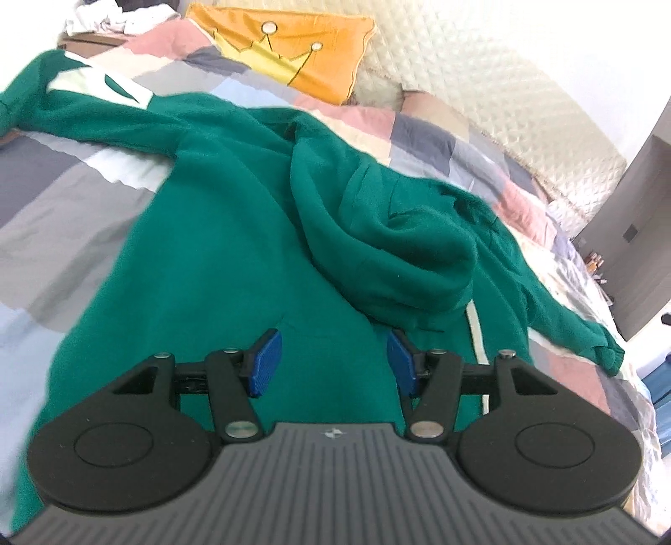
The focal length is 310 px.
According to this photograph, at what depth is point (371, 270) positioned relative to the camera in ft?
0.873

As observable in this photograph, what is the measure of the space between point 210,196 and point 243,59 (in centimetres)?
68.7

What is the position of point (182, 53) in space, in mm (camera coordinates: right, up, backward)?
(-398, 541, -604)

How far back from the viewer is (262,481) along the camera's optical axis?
4.5 centimetres

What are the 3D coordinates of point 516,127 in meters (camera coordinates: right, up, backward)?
(0.673, 0.502, -0.946)

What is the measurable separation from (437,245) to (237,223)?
0.173 m

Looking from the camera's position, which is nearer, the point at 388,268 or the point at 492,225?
the point at 388,268

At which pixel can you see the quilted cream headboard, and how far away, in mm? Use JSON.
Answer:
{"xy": [482, 84], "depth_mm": 889}

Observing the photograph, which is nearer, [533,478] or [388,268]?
[533,478]

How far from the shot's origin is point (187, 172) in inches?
10.54

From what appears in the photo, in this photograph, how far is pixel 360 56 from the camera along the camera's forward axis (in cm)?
83.1

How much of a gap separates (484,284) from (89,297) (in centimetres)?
44.8

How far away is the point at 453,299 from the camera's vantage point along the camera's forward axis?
0.269 metres

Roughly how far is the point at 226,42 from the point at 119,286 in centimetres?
86.3

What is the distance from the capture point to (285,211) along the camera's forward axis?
0.316 metres

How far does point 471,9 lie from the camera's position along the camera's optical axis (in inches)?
29.35

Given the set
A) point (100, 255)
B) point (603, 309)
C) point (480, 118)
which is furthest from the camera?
point (480, 118)

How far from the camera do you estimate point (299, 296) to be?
255mm

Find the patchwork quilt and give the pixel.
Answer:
(63, 202)
